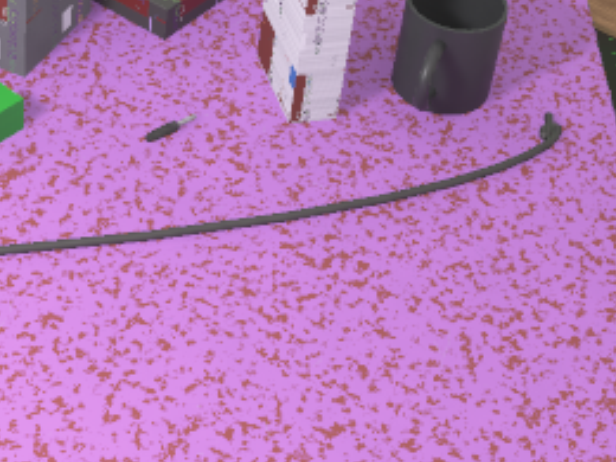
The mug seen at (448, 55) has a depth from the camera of 1.31m.
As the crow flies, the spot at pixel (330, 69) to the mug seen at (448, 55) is 0.09m.
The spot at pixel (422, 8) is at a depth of 1.36m.
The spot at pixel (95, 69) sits 1.34m from the camera.
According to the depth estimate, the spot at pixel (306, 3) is 1.24m from the camera.
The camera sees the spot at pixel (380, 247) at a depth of 1.23m.
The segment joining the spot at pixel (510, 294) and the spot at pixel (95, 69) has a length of 0.35m.
